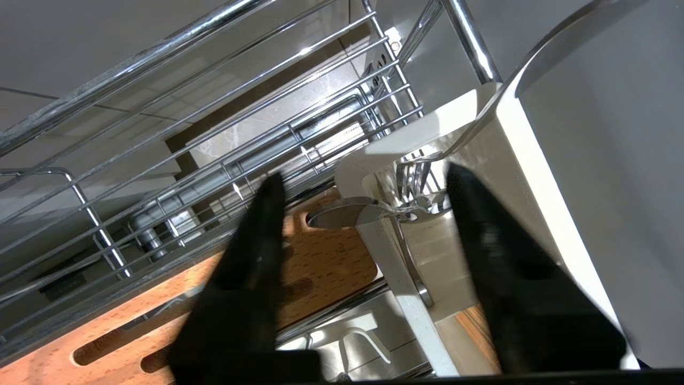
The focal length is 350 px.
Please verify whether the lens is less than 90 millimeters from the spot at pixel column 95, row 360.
no

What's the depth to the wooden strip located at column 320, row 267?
about 147 millimeters

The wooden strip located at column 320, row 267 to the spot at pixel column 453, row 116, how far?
about 81 millimeters

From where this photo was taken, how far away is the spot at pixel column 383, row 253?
about 144 millimeters

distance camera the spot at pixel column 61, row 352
about 154 millimeters

